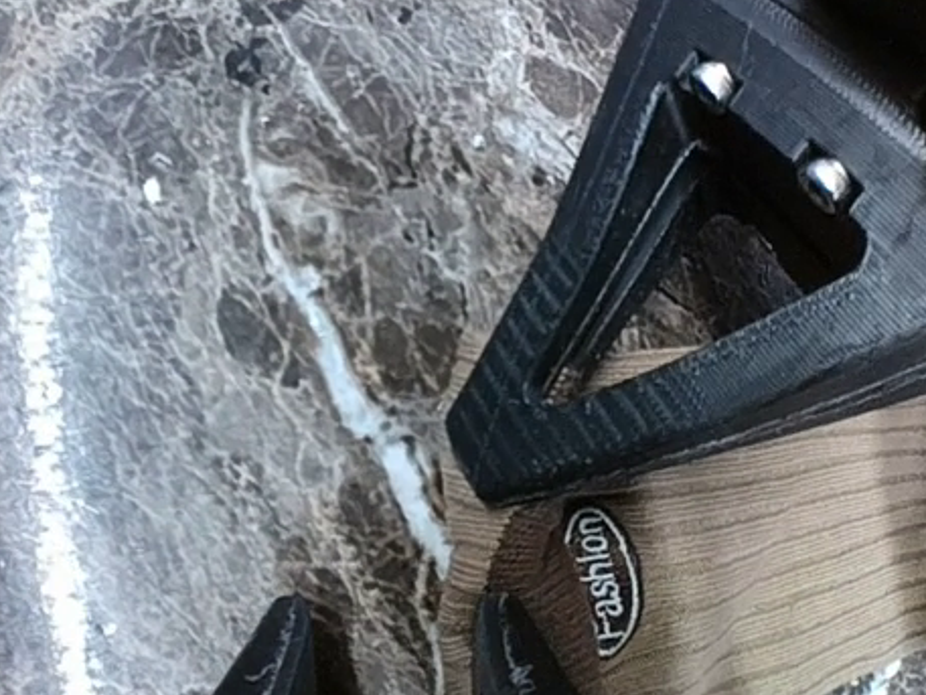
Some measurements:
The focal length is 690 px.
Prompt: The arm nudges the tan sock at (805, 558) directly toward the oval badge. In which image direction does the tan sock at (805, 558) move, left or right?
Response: Left.

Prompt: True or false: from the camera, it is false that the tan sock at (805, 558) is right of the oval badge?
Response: False.

